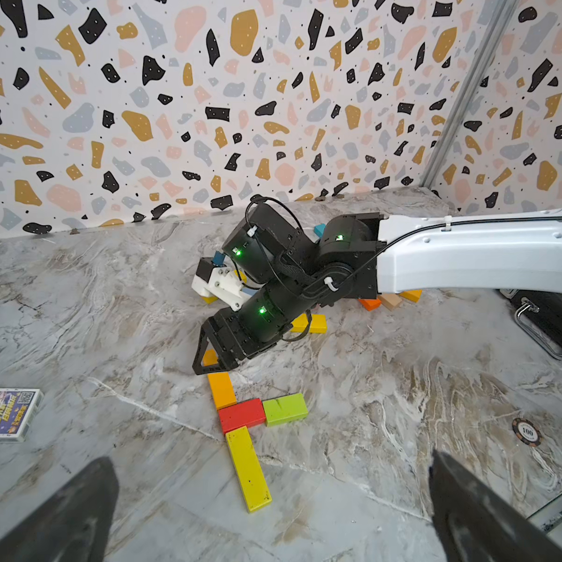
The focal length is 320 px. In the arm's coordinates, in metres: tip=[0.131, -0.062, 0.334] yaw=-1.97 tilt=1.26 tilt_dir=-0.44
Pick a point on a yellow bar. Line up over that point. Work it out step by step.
Yellow bar: pixel (247, 467)
Going straight down, the gripper lands: below the image
Offset right in the image ≈ 0.009 m
Offset up in the image ≈ 0.102 m
Image right, in the arm's axes = (cos(yaw), sin(yaw)) = (cos(-1.97), sin(-1.97)) = (-0.389, -0.921)
Image up, in the arm's axes = (-sin(yaw), cos(yaw)) = (0.921, -0.389)
Move = offset right · image right + offset up · image up = 0.009 · (-0.389, -0.921) + 0.102 · (0.921, -0.389) = (0.090, -0.048) m
Target = tip + move = (0.131, -0.062) + (0.090, -0.048) = (0.221, -0.110) m
Length of the move = √(0.090² + (-0.048)²) = 0.102 m
Already lined up (within 0.02 m)? 0.102 ≥ 0.02, so no
